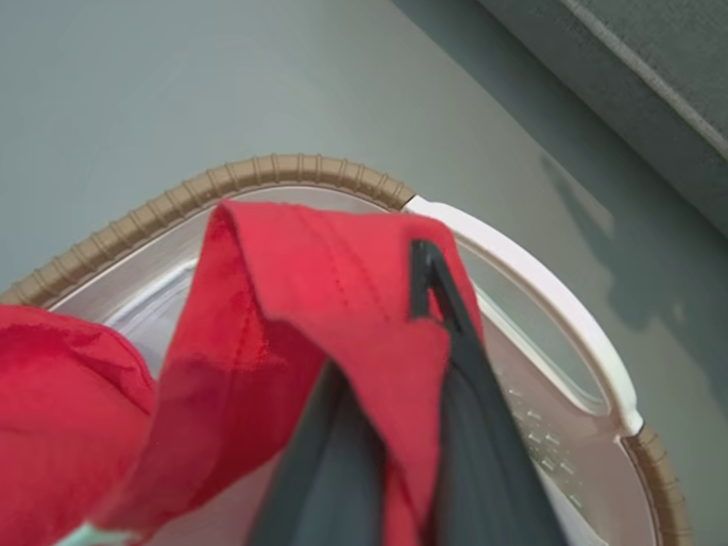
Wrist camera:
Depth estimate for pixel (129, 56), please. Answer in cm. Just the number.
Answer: 35.5
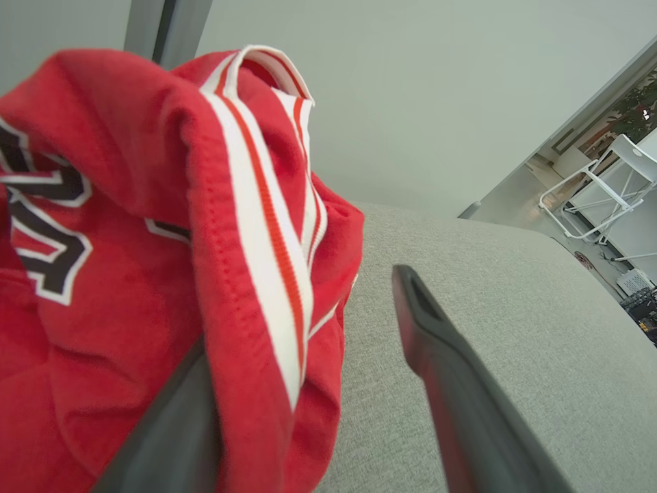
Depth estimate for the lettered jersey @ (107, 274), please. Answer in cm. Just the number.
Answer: 10.0
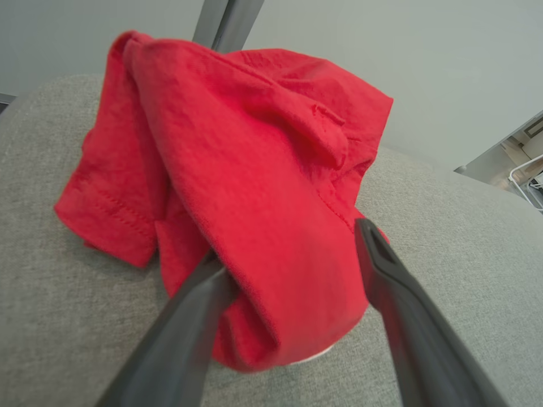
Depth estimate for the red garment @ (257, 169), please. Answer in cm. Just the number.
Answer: 9.7
